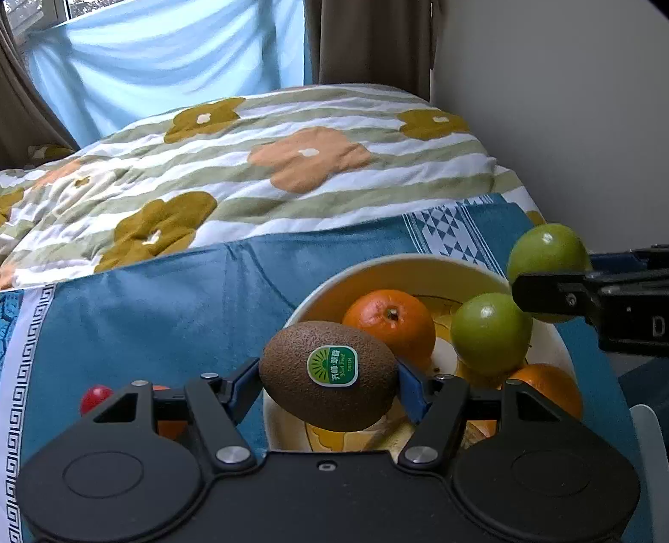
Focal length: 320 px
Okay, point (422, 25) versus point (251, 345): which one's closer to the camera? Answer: point (251, 345)
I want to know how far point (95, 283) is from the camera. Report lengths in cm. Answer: 26.0 centimeters
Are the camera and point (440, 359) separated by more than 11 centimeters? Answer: yes
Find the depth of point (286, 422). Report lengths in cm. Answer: 15.9 centimeters
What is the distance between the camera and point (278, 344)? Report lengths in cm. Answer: 12.7 centimeters
